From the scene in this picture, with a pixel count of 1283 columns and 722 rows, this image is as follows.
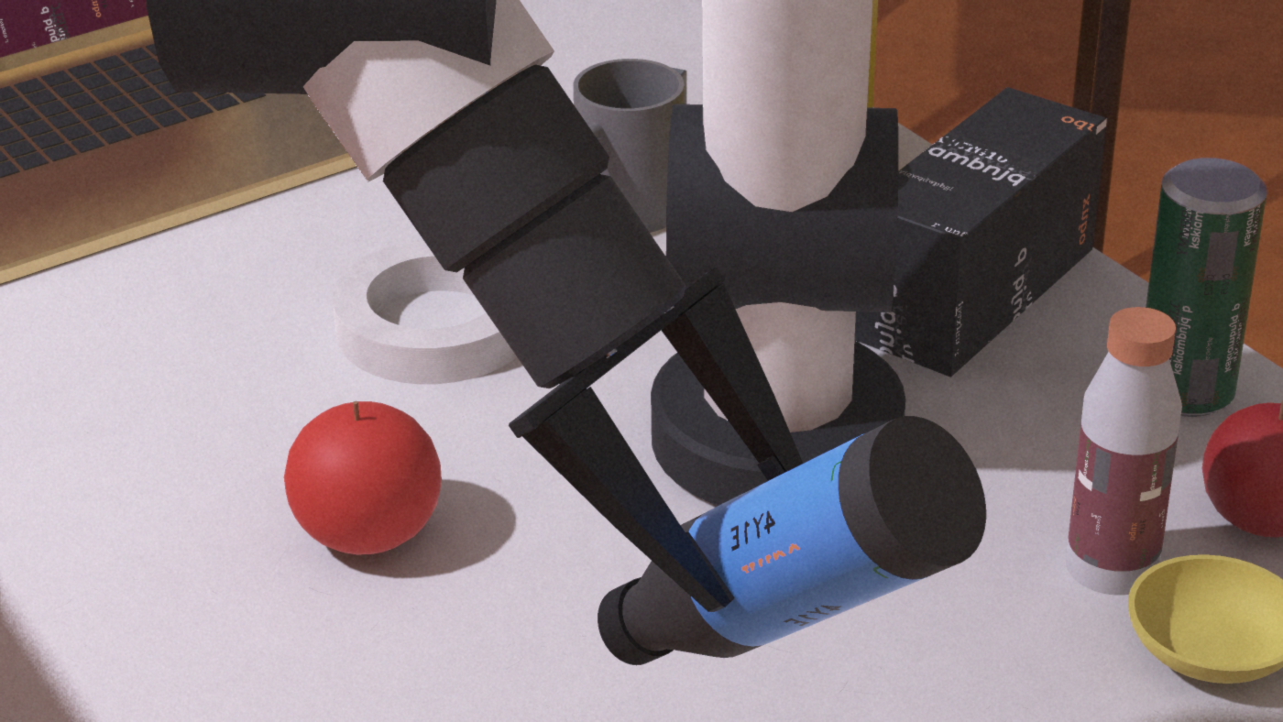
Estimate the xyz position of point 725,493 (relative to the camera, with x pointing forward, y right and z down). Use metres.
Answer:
(1.217, 0.043, 0.067)

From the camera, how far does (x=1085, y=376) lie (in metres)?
1.32

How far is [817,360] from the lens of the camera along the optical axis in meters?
1.20

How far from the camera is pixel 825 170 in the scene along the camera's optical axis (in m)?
1.13

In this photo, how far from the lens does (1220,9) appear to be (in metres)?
3.05

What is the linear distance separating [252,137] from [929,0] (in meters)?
1.70

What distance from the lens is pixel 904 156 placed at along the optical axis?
152.4 cm

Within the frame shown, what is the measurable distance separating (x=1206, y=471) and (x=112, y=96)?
0.77 metres

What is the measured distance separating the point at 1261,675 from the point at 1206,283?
0.23 meters

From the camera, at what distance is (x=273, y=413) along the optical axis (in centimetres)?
130.2

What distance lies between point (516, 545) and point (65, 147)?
494 millimetres

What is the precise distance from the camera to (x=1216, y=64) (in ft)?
9.60

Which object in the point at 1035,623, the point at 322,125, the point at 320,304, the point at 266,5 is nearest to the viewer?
the point at 266,5

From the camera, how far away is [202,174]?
1493mm

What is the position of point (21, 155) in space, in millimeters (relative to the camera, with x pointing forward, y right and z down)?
(1515, -392, -130)

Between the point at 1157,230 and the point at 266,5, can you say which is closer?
the point at 266,5

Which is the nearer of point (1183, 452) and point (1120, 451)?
point (1120, 451)

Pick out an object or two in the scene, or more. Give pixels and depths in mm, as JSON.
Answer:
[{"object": "bottle", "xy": [1125, 455], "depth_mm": 1121}, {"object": "can", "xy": [1206, 274], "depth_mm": 1233}]
